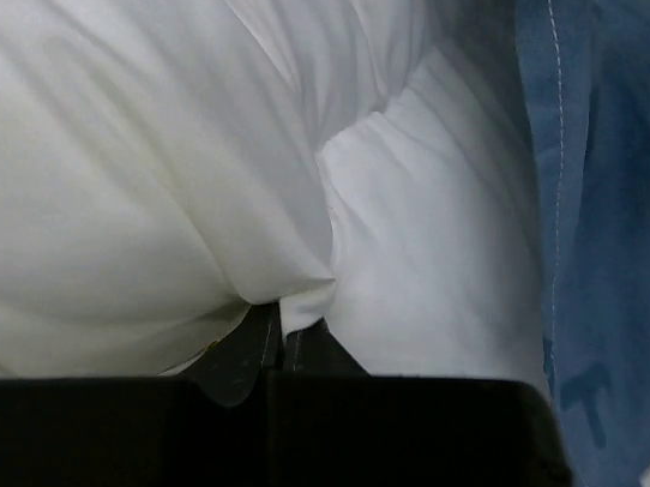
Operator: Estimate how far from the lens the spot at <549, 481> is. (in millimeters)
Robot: approx. 30 millimeters
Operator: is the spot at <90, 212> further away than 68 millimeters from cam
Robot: yes
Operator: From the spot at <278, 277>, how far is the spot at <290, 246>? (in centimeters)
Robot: approx. 0.9 centimeters
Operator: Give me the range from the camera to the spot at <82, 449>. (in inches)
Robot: approx. 1.2 inches
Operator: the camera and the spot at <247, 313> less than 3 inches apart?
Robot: no
